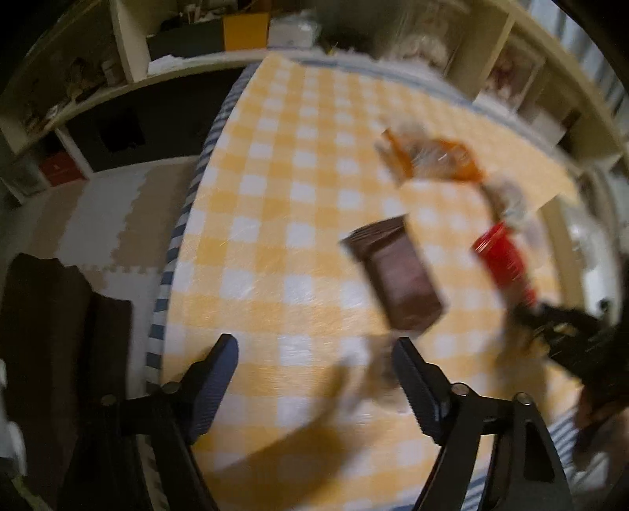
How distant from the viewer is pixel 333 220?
188mm

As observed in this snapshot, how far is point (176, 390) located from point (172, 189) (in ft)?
1.823

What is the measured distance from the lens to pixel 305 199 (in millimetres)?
188

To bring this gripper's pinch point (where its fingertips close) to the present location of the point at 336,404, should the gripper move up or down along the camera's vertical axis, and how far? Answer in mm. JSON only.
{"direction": "down", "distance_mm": 52}

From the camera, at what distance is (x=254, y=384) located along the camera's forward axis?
14.0 centimetres

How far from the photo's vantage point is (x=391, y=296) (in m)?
0.166

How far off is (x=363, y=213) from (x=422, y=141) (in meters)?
0.111

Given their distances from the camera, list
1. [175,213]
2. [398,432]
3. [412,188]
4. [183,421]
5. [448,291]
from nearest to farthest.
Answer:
[183,421] < [398,432] < [448,291] < [412,188] < [175,213]

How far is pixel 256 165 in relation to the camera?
0.185 m

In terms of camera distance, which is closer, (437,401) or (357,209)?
(437,401)

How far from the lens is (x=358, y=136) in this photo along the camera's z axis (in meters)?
0.225

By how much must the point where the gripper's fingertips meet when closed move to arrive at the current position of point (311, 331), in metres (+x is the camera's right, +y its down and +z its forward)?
(-0.002, 0.003, 0.028)

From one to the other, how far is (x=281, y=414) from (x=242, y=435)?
1.18 inches

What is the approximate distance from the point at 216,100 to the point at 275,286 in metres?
0.446

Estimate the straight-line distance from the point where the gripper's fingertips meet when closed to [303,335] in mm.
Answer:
27

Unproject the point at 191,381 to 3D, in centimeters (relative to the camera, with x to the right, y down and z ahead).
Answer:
(-4.4, 3.9, 7.4)

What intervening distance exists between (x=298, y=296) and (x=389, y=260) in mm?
70

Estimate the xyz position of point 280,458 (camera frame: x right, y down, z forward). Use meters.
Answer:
(-0.023, 0.120, 0.126)

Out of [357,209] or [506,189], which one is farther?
[506,189]

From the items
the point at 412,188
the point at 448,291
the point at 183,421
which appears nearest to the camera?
the point at 183,421

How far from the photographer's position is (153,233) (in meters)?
0.443

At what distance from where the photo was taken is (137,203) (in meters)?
0.463

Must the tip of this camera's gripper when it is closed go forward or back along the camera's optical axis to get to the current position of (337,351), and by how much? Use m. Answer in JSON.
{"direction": "forward", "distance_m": 0.027}

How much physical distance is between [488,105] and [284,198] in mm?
526

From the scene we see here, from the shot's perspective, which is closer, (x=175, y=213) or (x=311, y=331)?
(x=311, y=331)

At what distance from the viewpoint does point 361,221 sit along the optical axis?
0.633 ft

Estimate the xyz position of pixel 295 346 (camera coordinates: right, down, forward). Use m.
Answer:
(-0.012, 0.046, 0.153)
